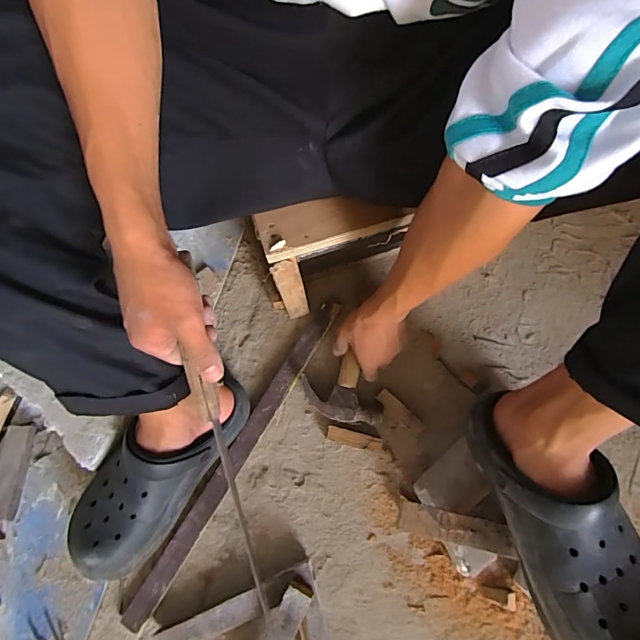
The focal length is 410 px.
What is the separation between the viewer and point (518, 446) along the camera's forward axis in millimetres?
405

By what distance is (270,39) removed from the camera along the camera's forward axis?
12.40 inches

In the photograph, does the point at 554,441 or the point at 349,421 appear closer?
the point at 554,441

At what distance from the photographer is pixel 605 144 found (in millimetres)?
204

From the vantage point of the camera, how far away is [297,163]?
38.3 cm

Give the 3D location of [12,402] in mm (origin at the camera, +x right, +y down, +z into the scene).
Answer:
(-446, 119, 611)

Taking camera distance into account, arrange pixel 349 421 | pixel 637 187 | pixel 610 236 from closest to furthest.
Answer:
pixel 637 187 < pixel 349 421 < pixel 610 236

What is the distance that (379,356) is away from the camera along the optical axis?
530 millimetres

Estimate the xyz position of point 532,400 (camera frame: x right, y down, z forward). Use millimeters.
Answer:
(208, 79, 395)

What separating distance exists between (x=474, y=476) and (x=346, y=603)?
0.235 metres

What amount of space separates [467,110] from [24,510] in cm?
69.9

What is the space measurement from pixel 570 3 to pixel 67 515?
2.369 ft

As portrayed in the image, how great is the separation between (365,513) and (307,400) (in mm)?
172

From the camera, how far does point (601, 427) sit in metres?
0.336

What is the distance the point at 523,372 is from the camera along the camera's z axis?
61.1 cm

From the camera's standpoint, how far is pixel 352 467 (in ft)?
1.906

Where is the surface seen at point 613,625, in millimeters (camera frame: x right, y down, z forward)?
(246, 256, 341)

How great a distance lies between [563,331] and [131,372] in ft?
2.001

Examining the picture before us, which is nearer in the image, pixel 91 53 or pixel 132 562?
pixel 91 53

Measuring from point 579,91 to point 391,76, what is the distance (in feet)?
0.532

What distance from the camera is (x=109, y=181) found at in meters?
0.292

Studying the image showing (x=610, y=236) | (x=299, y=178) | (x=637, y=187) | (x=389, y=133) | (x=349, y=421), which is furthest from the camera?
(x=610, y=236)

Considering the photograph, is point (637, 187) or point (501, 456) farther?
point (501, 456)
